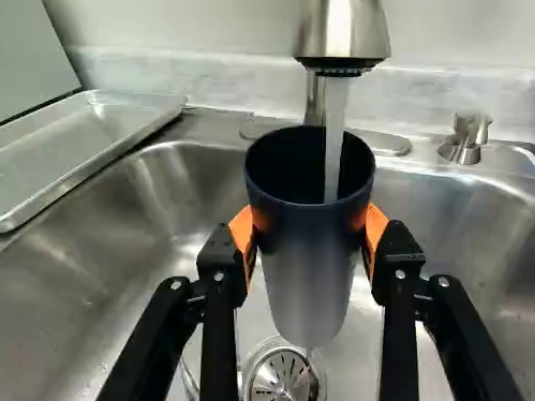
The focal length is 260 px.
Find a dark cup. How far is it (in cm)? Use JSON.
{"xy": [310, 238], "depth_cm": 11.6}
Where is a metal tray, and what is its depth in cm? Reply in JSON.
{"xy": [21, 165], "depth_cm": 34.9}
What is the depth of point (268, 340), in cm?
35.8
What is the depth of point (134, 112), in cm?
47.0
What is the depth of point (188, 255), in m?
0.446
